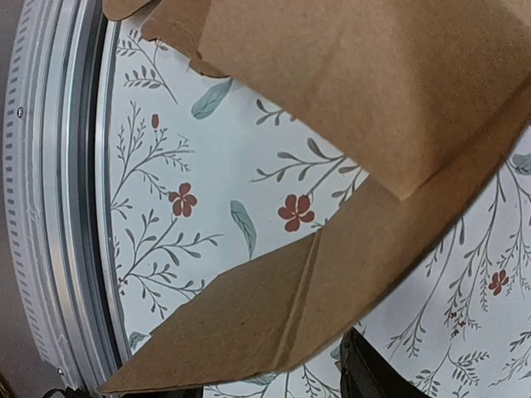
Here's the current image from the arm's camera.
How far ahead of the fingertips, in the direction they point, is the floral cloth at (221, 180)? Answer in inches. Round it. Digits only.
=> 3
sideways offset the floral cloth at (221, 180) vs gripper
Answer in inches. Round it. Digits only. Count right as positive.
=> -1
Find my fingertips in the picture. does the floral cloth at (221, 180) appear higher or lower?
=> higher
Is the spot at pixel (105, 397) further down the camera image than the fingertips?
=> yes
